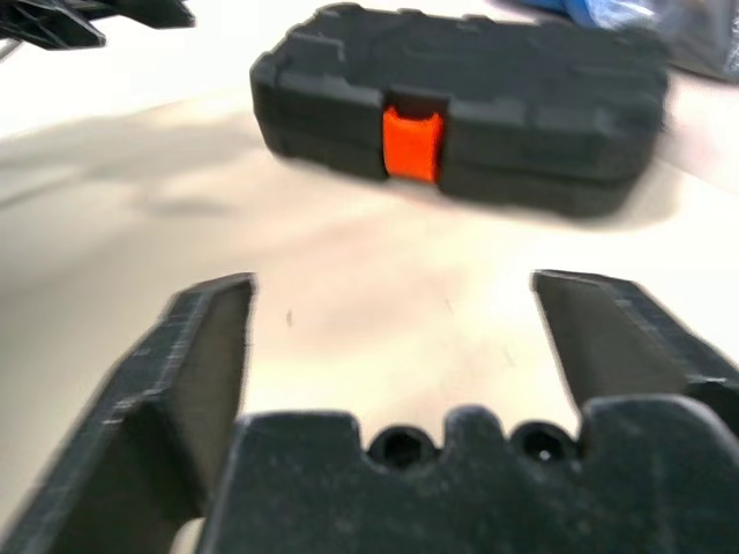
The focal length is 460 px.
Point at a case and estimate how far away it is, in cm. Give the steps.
Position in the image: (480, 109)
Edge pixels: (252, 90), (661, 127)
Size in the image = sqrt((661 - 252)**2 + (127 - 90)**2) = 411 px
Physical size ~ 20.5 cm
Depth = focal length * physical size / size in the image = 460 * 20.5 / 411 = 22.9 cm
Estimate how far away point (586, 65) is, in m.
0.23
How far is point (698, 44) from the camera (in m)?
0.31
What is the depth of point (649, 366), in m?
0.07
